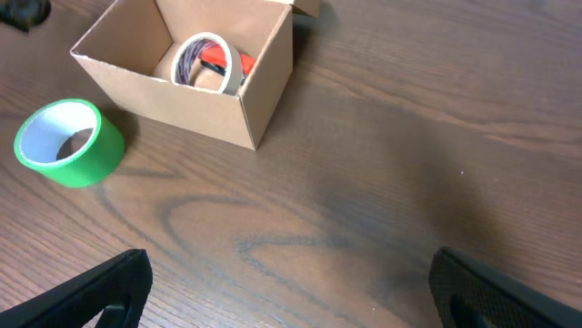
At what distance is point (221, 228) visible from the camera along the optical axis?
31.0 centimetres

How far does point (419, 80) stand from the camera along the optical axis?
0.39 m

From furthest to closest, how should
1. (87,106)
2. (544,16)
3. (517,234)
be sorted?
(544,16) > (87,106) > (517,234)

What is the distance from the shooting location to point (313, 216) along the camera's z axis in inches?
12.31

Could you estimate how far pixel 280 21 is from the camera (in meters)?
0.30

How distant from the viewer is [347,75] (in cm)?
39.8

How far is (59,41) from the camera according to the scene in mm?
446

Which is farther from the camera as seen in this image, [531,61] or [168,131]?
[531,61]

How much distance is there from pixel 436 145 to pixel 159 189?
324mm

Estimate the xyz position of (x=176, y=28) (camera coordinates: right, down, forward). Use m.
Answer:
(-0.155, -0.186, 0.407)

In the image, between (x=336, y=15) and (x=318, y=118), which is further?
(x=336, y=15)

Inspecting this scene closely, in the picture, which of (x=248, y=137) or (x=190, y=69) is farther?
(x=190, y=69)

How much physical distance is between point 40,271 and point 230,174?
21.3 cm

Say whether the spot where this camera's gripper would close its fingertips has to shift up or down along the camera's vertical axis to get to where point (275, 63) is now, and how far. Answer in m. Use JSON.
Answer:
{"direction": "up", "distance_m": 0.144}

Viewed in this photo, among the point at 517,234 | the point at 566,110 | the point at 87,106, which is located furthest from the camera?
the point at 566,110

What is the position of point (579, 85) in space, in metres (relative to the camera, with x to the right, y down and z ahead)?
(0.375, -0.100, 0.378)

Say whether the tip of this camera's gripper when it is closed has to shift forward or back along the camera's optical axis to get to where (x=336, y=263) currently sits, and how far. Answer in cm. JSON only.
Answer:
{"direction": "forward", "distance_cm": 19.6}

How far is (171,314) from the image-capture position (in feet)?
0.90

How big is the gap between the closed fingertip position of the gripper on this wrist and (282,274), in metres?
0.21

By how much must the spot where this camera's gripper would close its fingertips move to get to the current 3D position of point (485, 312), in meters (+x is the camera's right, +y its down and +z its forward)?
(0.047, 0.001, -0.025)

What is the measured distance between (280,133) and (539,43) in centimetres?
39.3

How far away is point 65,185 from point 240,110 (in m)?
0.23

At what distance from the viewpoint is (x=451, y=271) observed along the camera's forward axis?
0.08 m

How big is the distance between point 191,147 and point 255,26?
16.4cm

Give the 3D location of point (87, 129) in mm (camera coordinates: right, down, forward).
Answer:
(-254, -42, 371)

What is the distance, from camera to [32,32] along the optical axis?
45.9 cm

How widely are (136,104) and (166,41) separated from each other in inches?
4.85
